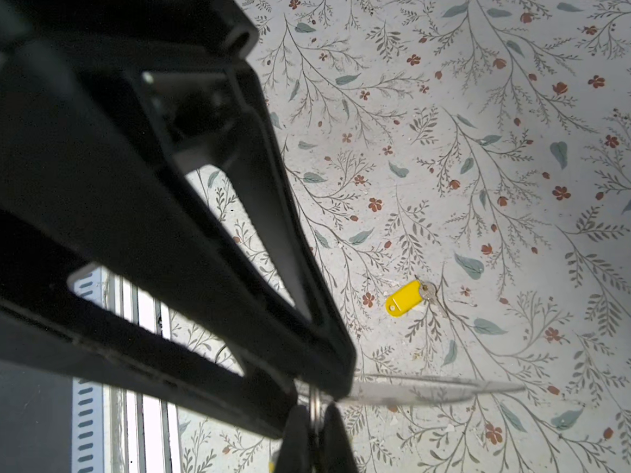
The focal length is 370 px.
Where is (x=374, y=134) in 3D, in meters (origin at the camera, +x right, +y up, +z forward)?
(0.075, 0.122, 0.458)

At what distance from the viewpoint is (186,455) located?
0.400m

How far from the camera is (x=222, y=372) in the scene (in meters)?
0.087

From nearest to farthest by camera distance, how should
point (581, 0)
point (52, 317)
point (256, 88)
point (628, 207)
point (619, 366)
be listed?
point (52, 317)
point (256, 88)
point (619, 366)
point (628, 207)
point (581, 0)

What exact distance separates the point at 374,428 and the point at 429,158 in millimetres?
285

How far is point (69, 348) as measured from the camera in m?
0.070

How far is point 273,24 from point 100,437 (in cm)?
55.3

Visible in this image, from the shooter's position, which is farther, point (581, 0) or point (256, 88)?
point (581, 0)

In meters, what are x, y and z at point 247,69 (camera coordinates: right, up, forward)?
(-0.018, 0.042, 0.096)

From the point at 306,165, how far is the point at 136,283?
0.413 meters

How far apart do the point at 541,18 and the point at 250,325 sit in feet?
1.853

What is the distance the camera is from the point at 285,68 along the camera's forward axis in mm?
512

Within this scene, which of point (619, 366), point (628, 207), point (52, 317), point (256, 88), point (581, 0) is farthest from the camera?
point (581, 0)

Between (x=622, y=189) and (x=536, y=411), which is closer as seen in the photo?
(x=536, y=411)

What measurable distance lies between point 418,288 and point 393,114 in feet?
0.683

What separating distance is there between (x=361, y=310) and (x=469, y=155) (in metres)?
0.213

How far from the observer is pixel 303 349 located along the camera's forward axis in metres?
0.078

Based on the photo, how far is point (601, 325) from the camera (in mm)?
358

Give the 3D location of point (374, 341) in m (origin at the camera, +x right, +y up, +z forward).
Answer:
(0.063, -0.103, 0.394)

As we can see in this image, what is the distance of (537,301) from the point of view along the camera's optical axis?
0.374 metres

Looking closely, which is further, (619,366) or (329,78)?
(329,78)

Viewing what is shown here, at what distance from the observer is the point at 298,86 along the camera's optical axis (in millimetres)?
500

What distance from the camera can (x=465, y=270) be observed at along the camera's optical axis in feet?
1.296
